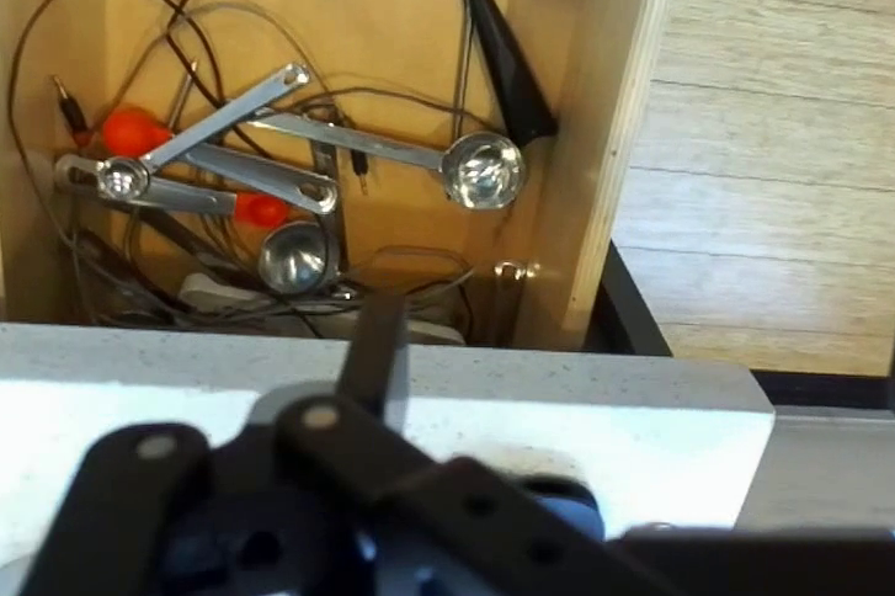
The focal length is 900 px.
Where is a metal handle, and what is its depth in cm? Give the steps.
Pixel: (289, 76)
Edges: (142, 163), (307, 69)
Size in the image = √((307 − 142)² + (163 − 69)²) = 190 px
Real size ≈ 9.0 cm
Distance from the camera = focal length × real size ÷ size in the image = 900 × 9.0 ÷ 190 = 42.6 cm
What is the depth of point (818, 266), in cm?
148.7
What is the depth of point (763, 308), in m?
1.514
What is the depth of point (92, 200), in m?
0.447
